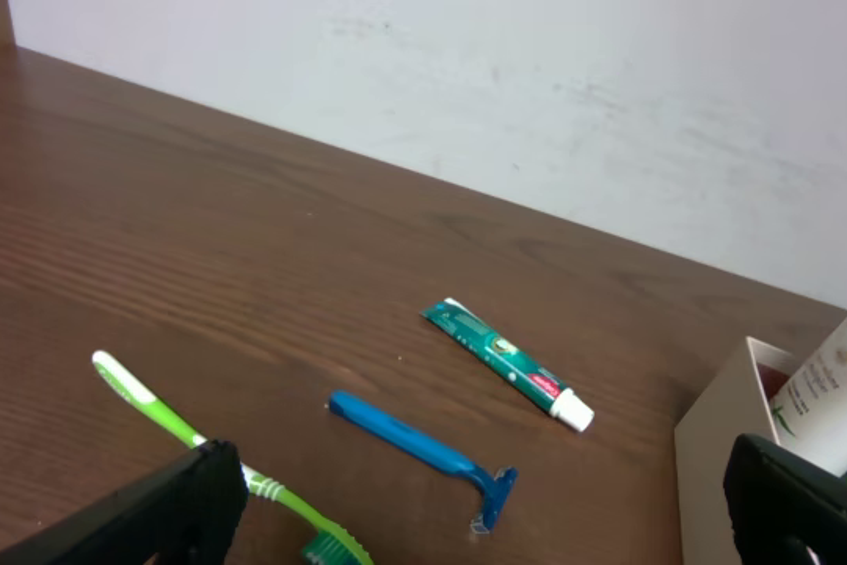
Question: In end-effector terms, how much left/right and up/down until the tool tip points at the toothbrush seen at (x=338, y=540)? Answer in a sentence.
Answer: The in-plane displacement between the gripper axis and the toothbrush seen at (x=338, y=540) amounts to 6.1 cm to the left and 13.3 cm down.

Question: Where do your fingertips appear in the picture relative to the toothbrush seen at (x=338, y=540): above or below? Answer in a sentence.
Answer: In the picture, the fingertips are above the toothbrush seen at (x=338, y=540).

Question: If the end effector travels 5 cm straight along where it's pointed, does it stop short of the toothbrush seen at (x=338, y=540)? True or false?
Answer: true

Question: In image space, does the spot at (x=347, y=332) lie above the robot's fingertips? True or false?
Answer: True.

